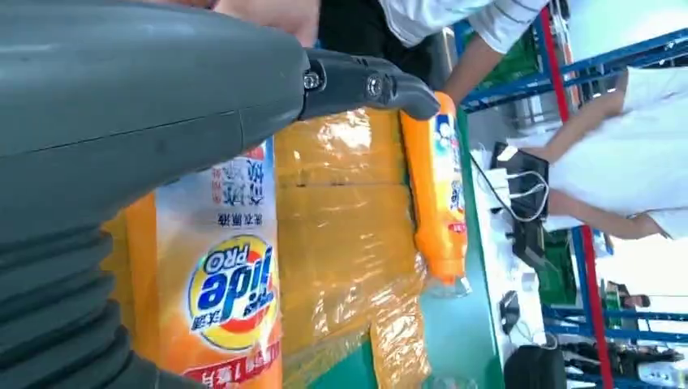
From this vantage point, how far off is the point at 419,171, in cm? Roughly 50 cm.
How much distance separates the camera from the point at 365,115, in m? Roughly 0.48 m.
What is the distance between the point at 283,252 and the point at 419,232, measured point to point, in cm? Roughly 24 cm.
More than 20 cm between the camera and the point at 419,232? Yes.
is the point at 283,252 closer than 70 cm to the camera Yes.
